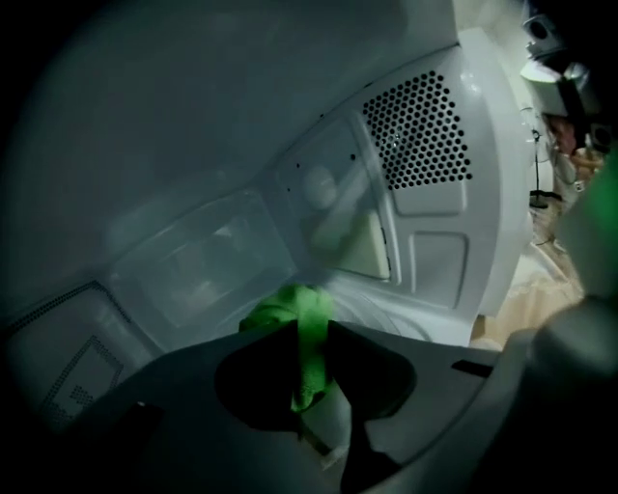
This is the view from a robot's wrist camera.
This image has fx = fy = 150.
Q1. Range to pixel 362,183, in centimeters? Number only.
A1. 10.2

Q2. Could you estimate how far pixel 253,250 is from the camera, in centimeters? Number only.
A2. 24.0

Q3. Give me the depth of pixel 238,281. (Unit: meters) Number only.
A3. 0.228

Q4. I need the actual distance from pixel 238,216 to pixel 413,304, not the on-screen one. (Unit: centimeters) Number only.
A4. 26.0

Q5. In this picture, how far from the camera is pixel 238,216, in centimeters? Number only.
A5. 22.0

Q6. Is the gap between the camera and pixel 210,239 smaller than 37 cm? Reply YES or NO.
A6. YES

